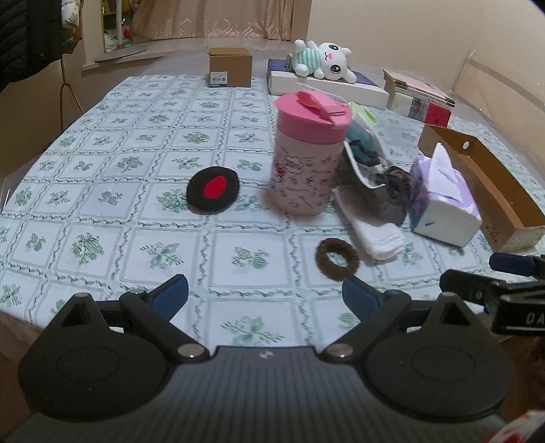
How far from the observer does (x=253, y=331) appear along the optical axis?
8.35 inches

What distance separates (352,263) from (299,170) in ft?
0.398

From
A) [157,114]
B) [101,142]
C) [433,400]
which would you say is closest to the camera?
[433,400]

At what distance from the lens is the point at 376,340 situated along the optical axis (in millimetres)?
64

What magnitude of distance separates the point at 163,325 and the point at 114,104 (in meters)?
0.688

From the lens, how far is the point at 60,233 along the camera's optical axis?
0.850ft

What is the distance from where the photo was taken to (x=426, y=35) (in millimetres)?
1125

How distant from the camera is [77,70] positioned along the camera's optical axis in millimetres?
1132

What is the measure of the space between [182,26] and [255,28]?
646 mm

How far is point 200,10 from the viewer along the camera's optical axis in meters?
1.558

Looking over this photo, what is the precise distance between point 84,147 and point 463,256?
0.698 meters

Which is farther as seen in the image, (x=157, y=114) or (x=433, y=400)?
(x=157, y=114)

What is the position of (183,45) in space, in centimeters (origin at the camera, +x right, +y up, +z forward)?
(-59.0, 120.4, 142.4)

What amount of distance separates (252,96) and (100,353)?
672 mm

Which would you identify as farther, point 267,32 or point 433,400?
point 267,32

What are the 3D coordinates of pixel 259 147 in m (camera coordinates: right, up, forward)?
(-0.013, 0.122, 0.435)

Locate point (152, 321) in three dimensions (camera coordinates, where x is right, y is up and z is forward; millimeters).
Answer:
(-38, -35, 73)

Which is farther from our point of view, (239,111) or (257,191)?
(239,111)

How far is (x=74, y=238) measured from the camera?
25.8 cm

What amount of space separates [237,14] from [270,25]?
302 millimetres

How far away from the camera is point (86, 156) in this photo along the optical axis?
0.381 meters

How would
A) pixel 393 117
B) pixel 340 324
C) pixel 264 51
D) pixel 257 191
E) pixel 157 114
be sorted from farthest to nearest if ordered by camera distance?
1. pixel 264 51
2. pixel 393 117
3. pixel 157 114
4. pixel 257 191
5. pixel 340 324

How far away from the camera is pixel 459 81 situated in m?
1.306
